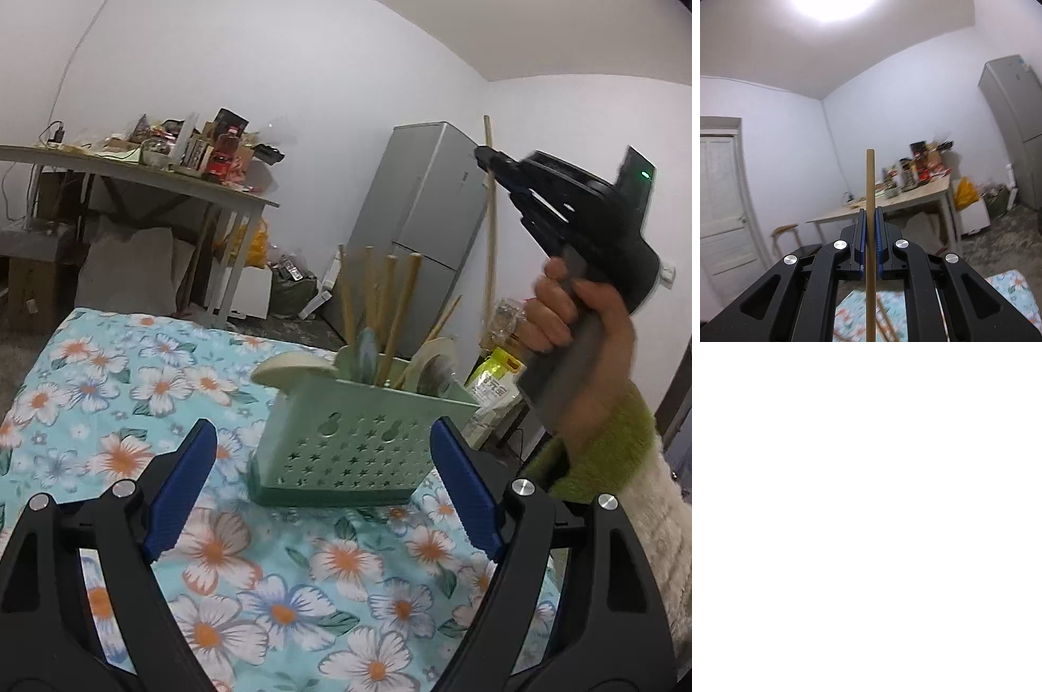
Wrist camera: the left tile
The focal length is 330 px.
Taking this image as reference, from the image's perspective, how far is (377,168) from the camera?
2213 mm

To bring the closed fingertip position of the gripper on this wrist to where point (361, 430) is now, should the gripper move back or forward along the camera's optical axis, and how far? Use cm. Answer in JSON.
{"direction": "forward", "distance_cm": 12.2}

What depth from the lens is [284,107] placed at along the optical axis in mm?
1776

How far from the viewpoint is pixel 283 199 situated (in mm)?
2095

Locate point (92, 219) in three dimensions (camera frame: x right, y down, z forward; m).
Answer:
(-1.488, -0.749, 1.396)

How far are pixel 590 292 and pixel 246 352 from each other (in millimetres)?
422

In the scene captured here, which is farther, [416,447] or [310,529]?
[416,447]

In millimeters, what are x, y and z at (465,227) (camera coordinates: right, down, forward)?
(842, -811, 2066)

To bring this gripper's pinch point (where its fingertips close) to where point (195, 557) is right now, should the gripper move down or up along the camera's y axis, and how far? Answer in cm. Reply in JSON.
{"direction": "down", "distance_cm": 11.3}

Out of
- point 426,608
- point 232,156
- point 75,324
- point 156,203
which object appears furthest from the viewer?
point 156,203

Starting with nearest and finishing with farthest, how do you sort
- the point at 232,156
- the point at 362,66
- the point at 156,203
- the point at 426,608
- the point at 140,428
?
1. the point at 426,608
2. the point at 140,428
3. the point at 232,156
4. the point at 156,203
5. the point at 362,66

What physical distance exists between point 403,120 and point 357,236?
106.4 cm

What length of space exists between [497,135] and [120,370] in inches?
114.43

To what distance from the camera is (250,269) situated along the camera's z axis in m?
1.80

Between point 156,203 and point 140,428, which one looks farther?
point 156,203

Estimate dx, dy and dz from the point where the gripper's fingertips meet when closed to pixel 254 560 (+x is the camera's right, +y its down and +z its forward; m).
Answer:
(-0.055, 0.126, 0.064)

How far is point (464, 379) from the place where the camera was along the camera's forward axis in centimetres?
214.5

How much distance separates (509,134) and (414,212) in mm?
1254

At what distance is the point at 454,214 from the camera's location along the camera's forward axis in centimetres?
197.2

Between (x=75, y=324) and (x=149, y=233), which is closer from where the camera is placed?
(x=75, y=324)

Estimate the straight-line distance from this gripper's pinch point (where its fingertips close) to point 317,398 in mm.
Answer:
93

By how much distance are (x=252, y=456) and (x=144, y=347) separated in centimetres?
19.6

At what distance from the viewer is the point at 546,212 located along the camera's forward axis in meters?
0.21

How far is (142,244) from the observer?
1.19 metres

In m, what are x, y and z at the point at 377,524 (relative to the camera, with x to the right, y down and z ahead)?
(0.033, 0.173, 0.283)

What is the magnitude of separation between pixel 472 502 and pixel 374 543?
218 millimetres

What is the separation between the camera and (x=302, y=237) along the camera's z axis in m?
2.27
